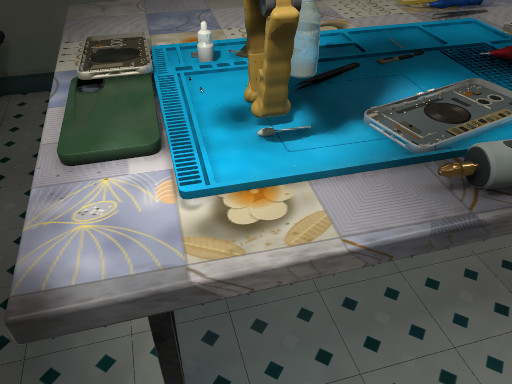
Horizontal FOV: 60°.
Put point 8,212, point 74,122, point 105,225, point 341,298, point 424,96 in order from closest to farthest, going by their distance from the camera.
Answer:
point 105,225 → point 74,122 → point 424,96 → point 341,298 → point 8,212

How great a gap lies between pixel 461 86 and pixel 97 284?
0.400 meters

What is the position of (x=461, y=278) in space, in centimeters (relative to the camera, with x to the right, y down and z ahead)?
(55.6, 23.4, 119.7)

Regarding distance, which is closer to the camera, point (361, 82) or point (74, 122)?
point (74, 122)

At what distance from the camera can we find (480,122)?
0.395 meters

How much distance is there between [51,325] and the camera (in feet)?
0.815

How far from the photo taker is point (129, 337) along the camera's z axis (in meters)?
1.059

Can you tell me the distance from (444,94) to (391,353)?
75.3cm

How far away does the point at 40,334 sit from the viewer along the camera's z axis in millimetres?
250

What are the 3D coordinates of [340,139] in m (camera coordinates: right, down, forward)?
(0.073, -0.045, 0.380)

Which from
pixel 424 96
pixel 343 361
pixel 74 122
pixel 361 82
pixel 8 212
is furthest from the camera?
pixel 8 212

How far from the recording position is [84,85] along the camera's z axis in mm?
479

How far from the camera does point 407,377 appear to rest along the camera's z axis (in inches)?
38.32

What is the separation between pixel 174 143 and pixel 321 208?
0.138 meters

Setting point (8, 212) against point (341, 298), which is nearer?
point (341, 298)

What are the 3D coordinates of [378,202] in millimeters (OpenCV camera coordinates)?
(88, 8, 317)

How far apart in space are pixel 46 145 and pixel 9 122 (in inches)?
70.25

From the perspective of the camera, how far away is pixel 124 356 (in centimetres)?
101.9

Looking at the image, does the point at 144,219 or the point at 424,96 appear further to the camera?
the point at 424,96

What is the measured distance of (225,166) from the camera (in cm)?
34.9

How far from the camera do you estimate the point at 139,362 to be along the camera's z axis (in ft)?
3.302

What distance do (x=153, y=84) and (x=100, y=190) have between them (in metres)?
0.190

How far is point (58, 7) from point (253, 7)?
195.7 centimetres
